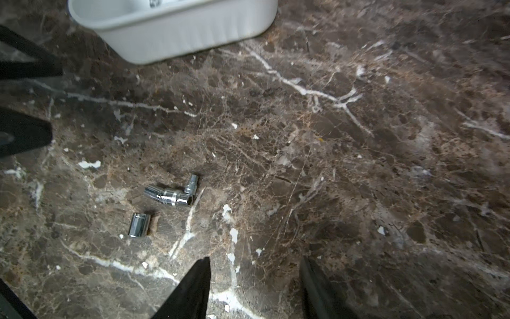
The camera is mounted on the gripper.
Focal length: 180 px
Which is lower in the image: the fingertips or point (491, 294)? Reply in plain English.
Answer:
In the image, point (491, 294) appears lower than the fingertips.
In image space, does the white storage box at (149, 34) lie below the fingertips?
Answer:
No.
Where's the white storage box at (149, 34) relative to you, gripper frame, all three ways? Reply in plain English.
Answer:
11.8 centimetres to the left, 11.9 centimetres up and 17.6 centimetres forward.
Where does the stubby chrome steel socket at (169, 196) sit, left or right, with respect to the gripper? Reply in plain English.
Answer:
Left, judging by the image.
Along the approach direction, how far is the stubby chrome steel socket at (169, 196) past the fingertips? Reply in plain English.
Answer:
Roughly 8.3 centimetres ahead of the tips.
